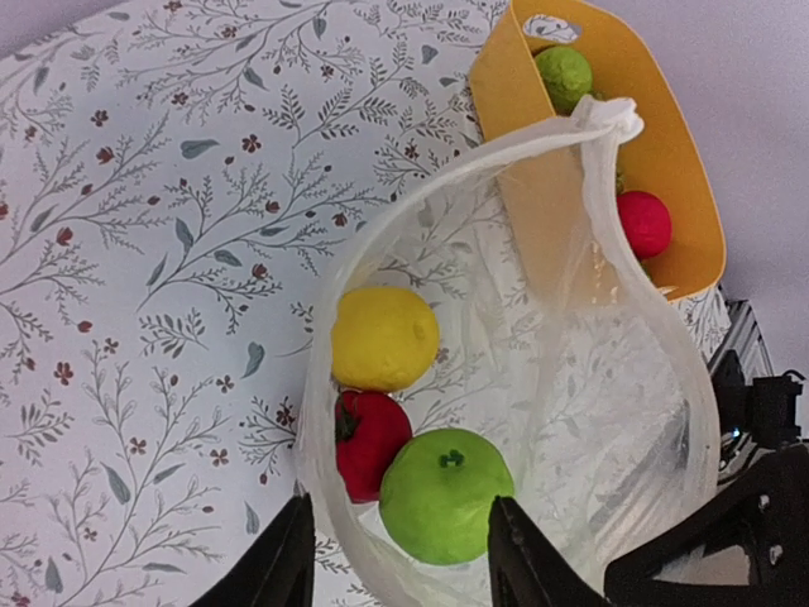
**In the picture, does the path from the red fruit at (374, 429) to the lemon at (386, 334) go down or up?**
up

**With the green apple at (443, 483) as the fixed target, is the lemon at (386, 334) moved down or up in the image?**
down

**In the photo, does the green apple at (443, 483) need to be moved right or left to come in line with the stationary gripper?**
left

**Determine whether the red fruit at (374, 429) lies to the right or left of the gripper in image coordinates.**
left

